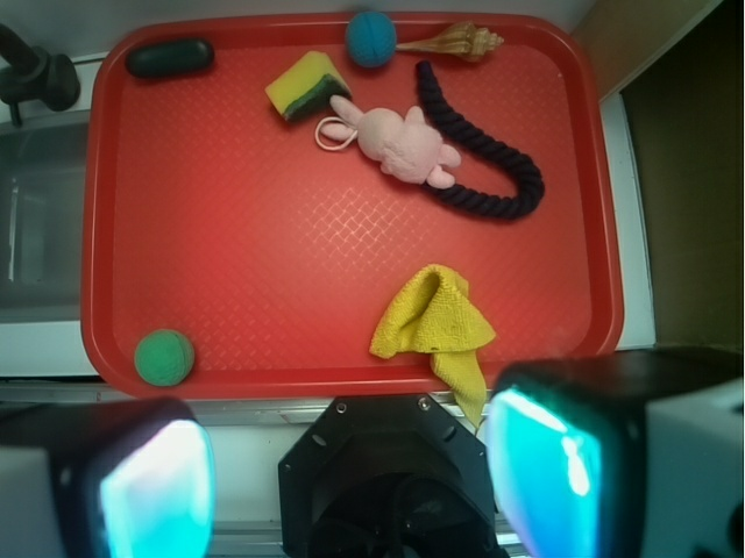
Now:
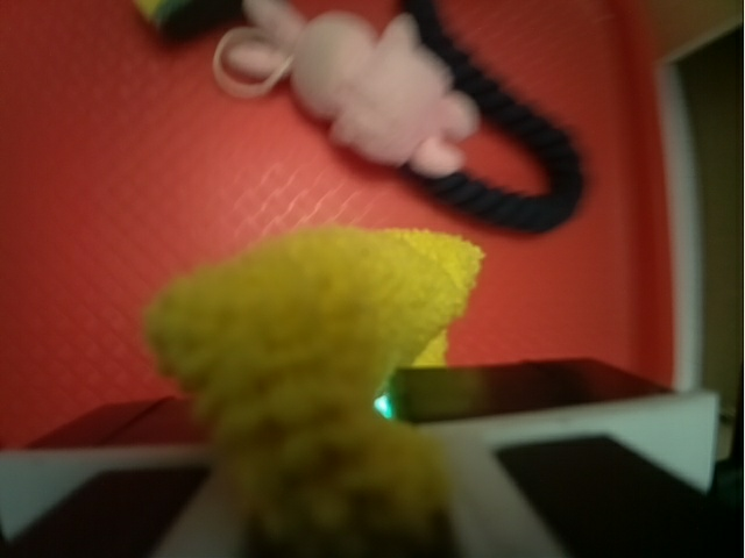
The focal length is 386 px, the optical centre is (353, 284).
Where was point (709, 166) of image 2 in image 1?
[646, 168]
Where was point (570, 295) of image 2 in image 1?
[538, 259]
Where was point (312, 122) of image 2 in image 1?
[370, 163]
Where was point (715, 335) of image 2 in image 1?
[660, 287]
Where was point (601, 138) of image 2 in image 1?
[556, 157]
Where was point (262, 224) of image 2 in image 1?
[343, 222]
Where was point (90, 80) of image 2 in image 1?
[247, 146]
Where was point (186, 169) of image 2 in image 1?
[302, 193]
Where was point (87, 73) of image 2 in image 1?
[246, 143]
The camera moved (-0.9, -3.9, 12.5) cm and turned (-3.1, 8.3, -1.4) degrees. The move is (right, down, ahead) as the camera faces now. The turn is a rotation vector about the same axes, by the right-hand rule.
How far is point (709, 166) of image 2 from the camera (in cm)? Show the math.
Same point in image 1: (646, 168)
Lens distortion: too large to triangulate
Depth ≈ 20.7 cm
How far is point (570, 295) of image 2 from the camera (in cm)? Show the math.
Same point in image 1: (538, 259)
Lens distortion: small
Corrected for the turn = (538, 259) rotated by (3.1, -8.3, 1.4) degrees = (475, 244)
Disparity in x = 475 - 570 = -95 px
Pixels from centre = 475 - 353 = 122 px
Depth = (focal length * move right - pixels from centre * move ahead) / disparity = (386 * (-0.9) - 122 * 12.5) / (-95) = (-347.4 - 1525) / (-95) = -1872.4 / (-95) = 19.7 cm
